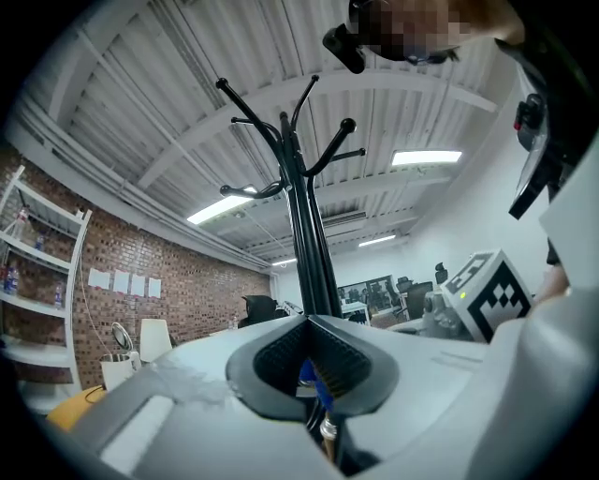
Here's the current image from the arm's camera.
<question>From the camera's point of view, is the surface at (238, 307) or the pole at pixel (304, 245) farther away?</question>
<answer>Probably the surface at (238, 307).</answer>
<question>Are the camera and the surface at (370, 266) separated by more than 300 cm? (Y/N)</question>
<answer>Y</answer>
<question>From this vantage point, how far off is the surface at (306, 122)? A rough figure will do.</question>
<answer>Somewhere near 138 cm.</answer>
